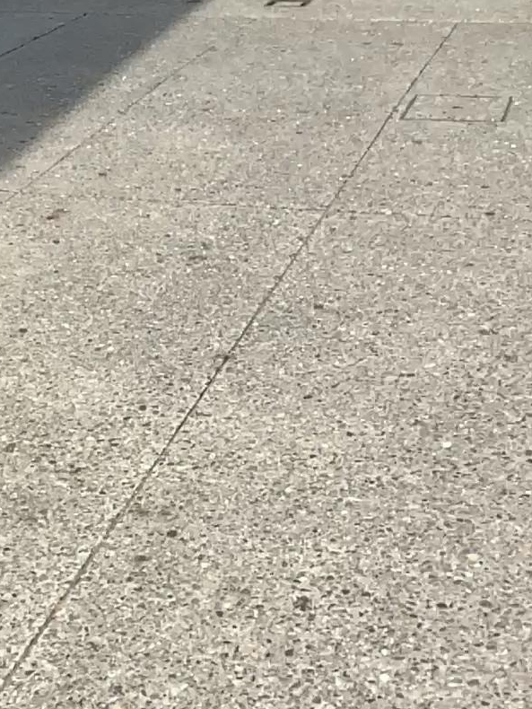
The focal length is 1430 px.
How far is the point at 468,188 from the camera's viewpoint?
4.80 metres

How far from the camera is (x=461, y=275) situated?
4.15 m

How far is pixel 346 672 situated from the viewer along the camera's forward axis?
2470 mm

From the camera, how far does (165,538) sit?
289 cm

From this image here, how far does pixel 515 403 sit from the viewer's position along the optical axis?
3.40 meters

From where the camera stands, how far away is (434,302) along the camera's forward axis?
3.98m

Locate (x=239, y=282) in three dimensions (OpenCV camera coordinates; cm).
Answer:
(-8, -21, 415)

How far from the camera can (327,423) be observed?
334 centimetres

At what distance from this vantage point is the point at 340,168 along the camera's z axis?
16.5ft

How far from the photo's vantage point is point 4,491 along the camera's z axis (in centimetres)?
309

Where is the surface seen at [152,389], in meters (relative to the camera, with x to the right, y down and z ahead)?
(-0.28, 0.09, 3.53)
